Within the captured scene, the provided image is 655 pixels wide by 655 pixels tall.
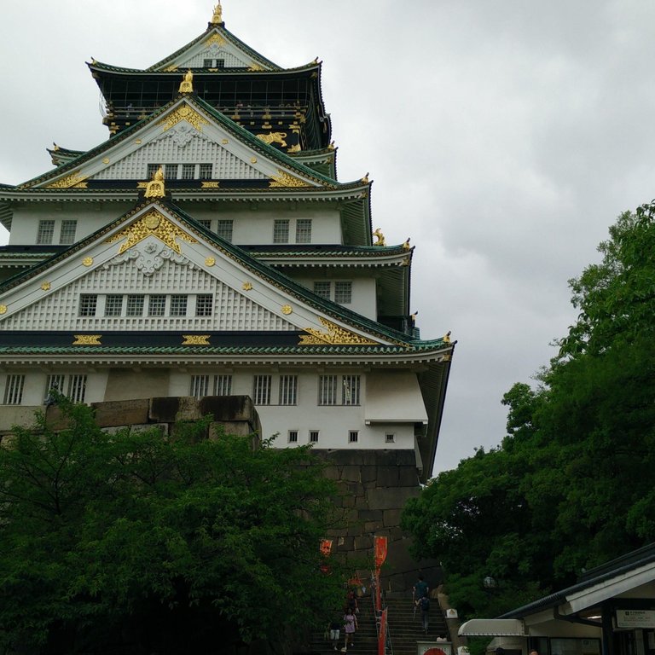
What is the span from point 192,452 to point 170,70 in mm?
33473

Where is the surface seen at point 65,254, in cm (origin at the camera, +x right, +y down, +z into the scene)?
(-911, -253, 3036)

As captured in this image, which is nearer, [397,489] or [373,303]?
[397,489]

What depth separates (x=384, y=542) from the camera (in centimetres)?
2453

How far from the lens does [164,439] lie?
53.3 ft

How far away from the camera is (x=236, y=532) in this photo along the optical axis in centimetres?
1349

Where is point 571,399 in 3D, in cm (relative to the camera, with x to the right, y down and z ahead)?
(468, 138, 1675)

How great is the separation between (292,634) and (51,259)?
679 inches

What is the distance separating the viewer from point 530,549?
20.6m

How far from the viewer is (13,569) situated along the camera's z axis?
1316 centimetres

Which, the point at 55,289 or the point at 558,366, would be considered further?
the point at 55,289

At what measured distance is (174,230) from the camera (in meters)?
30.7

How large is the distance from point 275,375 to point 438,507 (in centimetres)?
867

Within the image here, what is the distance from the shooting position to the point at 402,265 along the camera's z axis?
107 ft

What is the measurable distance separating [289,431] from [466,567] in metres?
8.25

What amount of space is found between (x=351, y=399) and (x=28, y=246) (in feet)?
51.8

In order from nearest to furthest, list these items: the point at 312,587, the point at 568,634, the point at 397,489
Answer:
the point at 568,634, the point at 312,587, the point at 397,489

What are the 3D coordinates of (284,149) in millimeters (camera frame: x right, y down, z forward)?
(-2052, -8471, 41625)

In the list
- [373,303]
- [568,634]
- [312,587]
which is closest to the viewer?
[568,634]

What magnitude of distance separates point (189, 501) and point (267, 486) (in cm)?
178

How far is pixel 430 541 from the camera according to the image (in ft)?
71.8

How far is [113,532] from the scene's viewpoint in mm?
13148

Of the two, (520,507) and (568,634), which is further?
(520,507)
